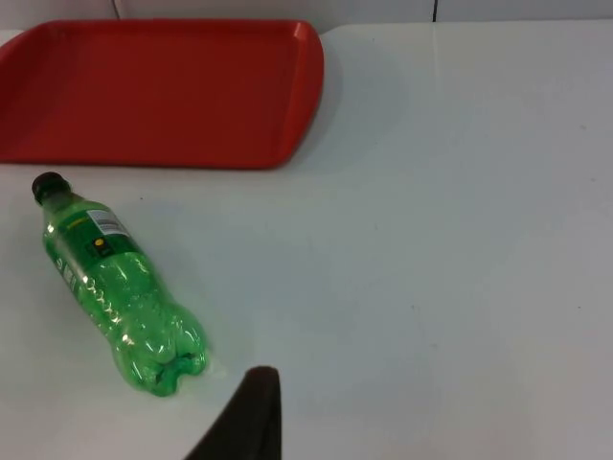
What distance is the spot at pixel column 214, row 38 from the camera at? Reply in plain English. Relative to the camera, the spot at pixel column 214, row 38 sits at a depth of 72.4 cm.
From the spot at pixel column 135, row 334, how far is the spot at pixel column 214, row 38? Reply in plain English. distance from the spot at pixel column 135, row 334 to the spot at pixel column 214, row 38 is roughly 45.0 cm
Camera distance of the spot at pixel column 135, row 334? Reply in plain English. The spot at pixel column 135, row 334 appears at a camera distance of 40.5 cm.
Please identify which of the spot at pixel column 553, row 132 and the spot at pixel column 447, row 409 is nearest the camera. Reply in plain English. Depth-wise, of the spot at pixel column 553, row 132 and the spot at pixel column 447, row 409, the nearer is the spot at pixel column 447, row 409.
Which object, the spot at pixel column 383, row 116 or the spot at pixel column 532, row 288, has more distance to the camera? Reply in plain English. Of the spot at pixel column 383, row 116 and the spot at pixel column 532, row 288, the more remote from the camera is the spot at pixel column 383, row 116.
Please compute the straight-line distance between the spot at pixel column 231, row 119 and the spot at pixel column 383, row 116. Reply in plain English. The segment joining the spot at pixel column 231, row 119 and the spot at pixel column 383, row 116 has a length of 16.1 cm.
Depth reading at the spot at pixel column 231, row 119? Reply in plain English. From where the picture was taken, the spot at pixel column 231, row 119 is about 62.2 cm away.
